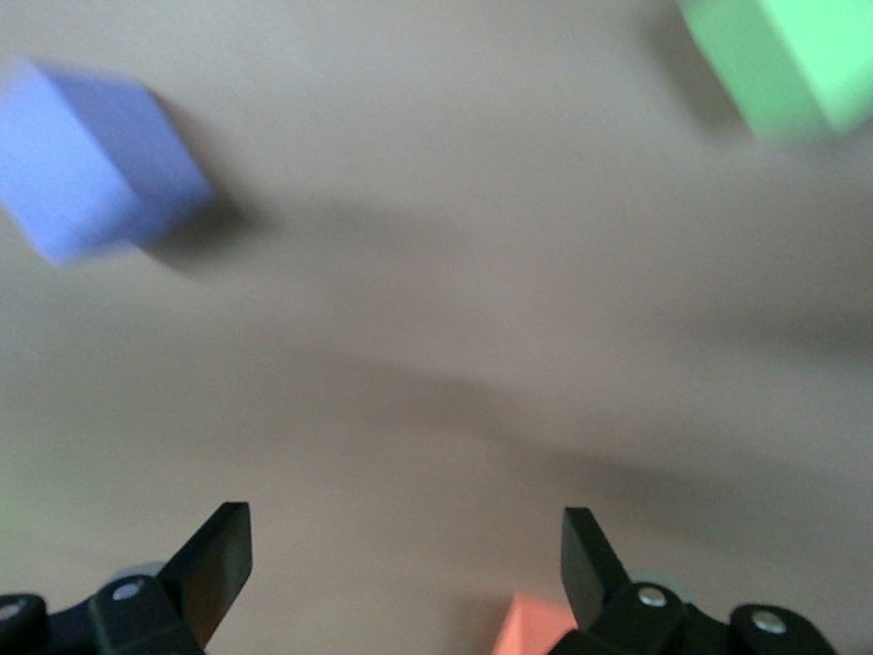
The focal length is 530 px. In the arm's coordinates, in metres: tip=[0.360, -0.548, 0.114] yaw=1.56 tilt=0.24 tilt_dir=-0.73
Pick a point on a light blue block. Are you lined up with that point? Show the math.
Light blue block: pixel (98, 173)
Going straight down, the gripper lands at: (457, 391)
Error right in the image ≈ -0.135 m
Error up in the image ≈ 0.113 m
Image right, in the arm's axes = (cos(yaw), sin(yaw)) = (cos(1.56), sin(1.56)) = (0.011, 1.000)
Image up, in the arm's axes = (-sin(yaw), cos(yaw)) = (-1.000, 0.011)
Move = error right × image right + error up × image up = -0.135 × (0.011, 1.000) + 0.113 × (-1.000, 0.011) = (-0.114, -0.134) m
Target = tip + move = (0.360, -0.548) + (-0.114, -0.134) = (0.246, -0.682) m
Length of the move = √((-0.114)² + (-0.134)²) = 0.176 m
Lined up (within 0.02 m)? 0.176 ≥ 0.02, so no
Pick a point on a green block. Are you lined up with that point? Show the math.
Green block: pixel (793, 60)
Going straight down, the gripper lands at: (457, 391)
Error right in the image ≈ 0.117 m
Error up in the image ≈ 0.141 m
Image right, in the arm's axes = (cos(yaw), sin(yaw)) = (cos(1.56), sin(1.56)) = (0.011, 1.000)
Image up, in the arm's axes = (-sin(yaw), cos(yaw)) = (-1.000, 0.011)
Move = error right × image right + error up × image up = 0.117 × (0.011, 1.000) + 0.141 × (-1.000, 0.011) = (-0.140, 0.119) m
Target = tip + move = (0.360, -0.548) + (-0.140, 0.119) = (0.220, -0.429) m
Length of the move = √((-0.140)² + 0.119²) = 0.184 m
Lined up (within 0.02 m)? 0.184 ≥ 0.02, so no
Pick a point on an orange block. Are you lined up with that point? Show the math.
Orange block: pixel (535, 627)
Going straight down, the gripper lands at: (457, 391)
Error right in the image ≈ 0.044 m
Error up in the image ≈ -0.139 m
Image right, in the arm's axes = (cos(yaw), sin(yaw)) = (cos(1.56), sin(1.56)) = (0.011, 1.000)
Image up, in the arm's axes = (-sin(yaw), cos(yaw)) = (-1.000, 0.011)
Move = error right × image right + error up × image up = 0.044 × (0.011, 1.000) + (-0.139) × (-1.000, 0.011) = (0.139, 0.042) m
Target = tip + move = (0.360, -0.548) + (0.139, 0.042) = (0.499, -0.506) m
Length of the move = √(0.139² + 0.042²) = 0.145 m
Lined up (within 0.02 m)? 0.145 ≥ 0.02, so no
